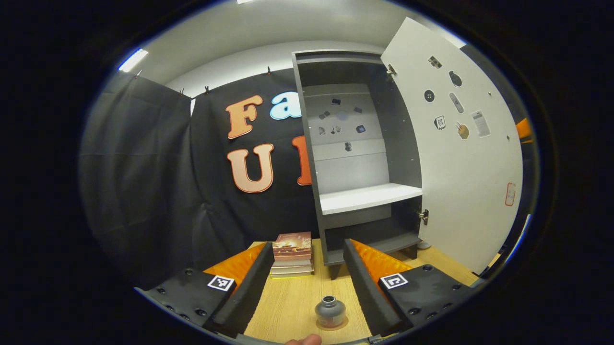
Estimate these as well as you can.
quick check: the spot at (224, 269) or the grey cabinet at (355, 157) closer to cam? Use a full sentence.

Of the spot at (224, 269) and the grey cabinet at (355, 157), the shallower in depth is the spot at (224, 269).

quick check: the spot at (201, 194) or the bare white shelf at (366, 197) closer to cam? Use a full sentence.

Of the spot at (201, 194) and the bare white shelf at (366, 197), the shallower in depth is the bare white shelf at (366, 197).

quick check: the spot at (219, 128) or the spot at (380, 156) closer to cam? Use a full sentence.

Of the spot at (219, 128) and the spot at (380, 156), the shallower in depth is the spot at (380, 156).

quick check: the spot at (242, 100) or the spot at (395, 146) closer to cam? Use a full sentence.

Of the spot at (242, 100) and the spot at (395, 146), the shallower in depth is the spot at (395, 146).

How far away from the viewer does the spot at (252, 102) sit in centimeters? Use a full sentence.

Seen from the camera, the spot at (252, 102) lies at a depth of 93.8 centimetres.

